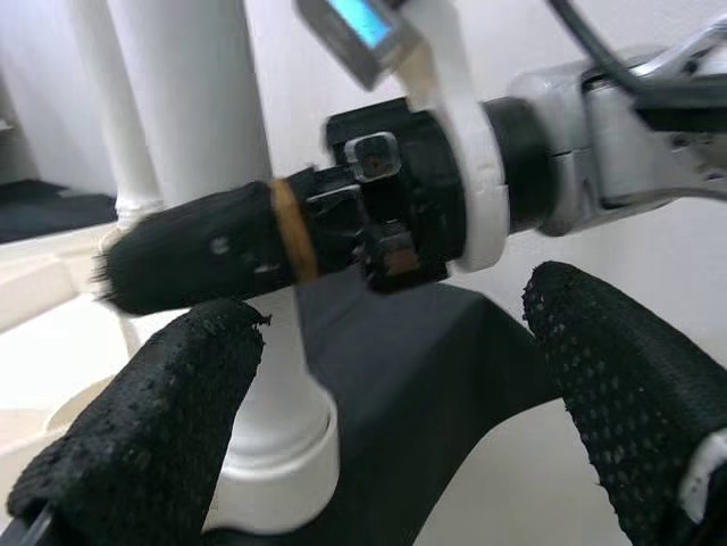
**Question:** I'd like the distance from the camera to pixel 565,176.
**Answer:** 13.8 cm

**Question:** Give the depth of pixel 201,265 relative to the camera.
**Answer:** 11.1 cm

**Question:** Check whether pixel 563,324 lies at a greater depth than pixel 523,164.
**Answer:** No

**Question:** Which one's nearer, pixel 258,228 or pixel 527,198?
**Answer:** Pixel 258,228

